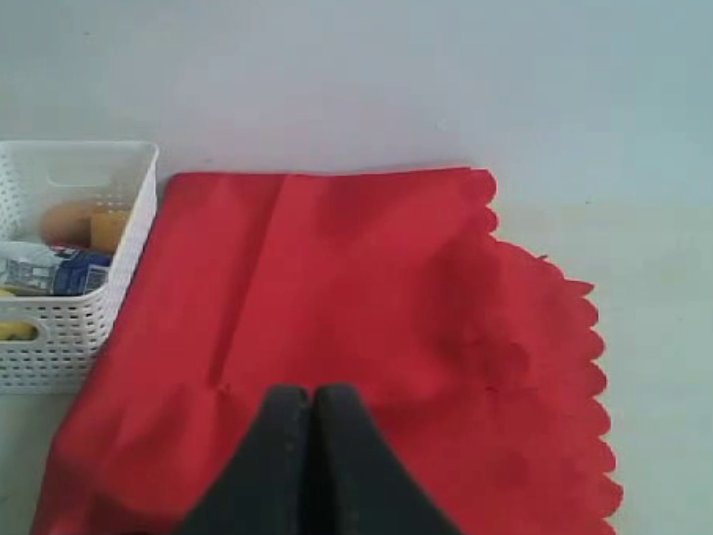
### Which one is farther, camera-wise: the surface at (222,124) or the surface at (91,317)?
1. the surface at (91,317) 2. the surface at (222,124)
2.

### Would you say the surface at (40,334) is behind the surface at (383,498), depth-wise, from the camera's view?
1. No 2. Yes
2.

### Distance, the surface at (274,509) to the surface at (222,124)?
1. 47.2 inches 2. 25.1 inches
2.

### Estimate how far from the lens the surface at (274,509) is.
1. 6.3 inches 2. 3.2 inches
2.

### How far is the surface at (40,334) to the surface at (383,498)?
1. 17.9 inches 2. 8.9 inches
1.

